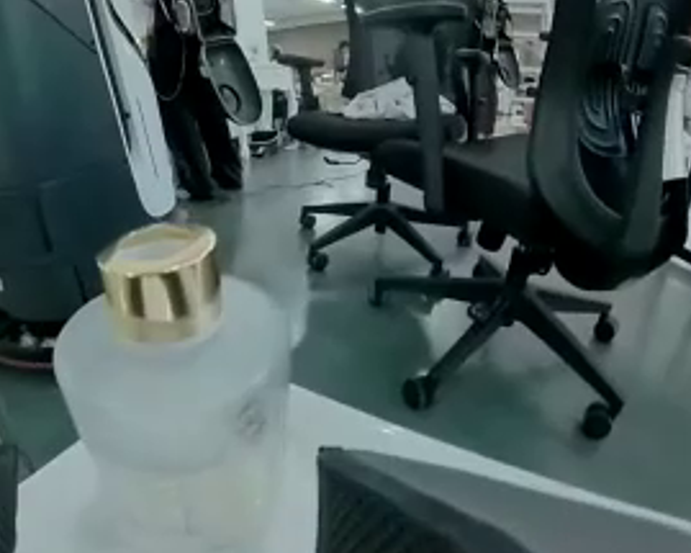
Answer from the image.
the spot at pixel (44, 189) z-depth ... 0.582m
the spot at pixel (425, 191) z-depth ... 0.742m
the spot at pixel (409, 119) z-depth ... 1.179m
